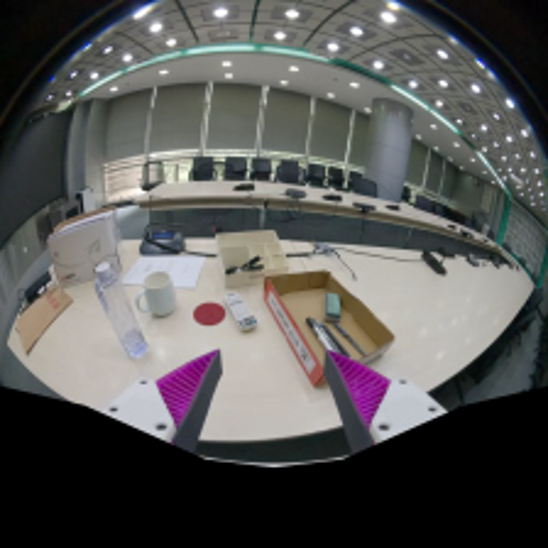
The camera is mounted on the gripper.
Is the arm less likely to bump nearby things while moving the white cup than while moving the cardboard box located at (236, 248)?
yes

Which of the white cup or the cardboard box located at (236, 248) would throw a shadow covering less area if both stood equally far from a single light?
the white cup

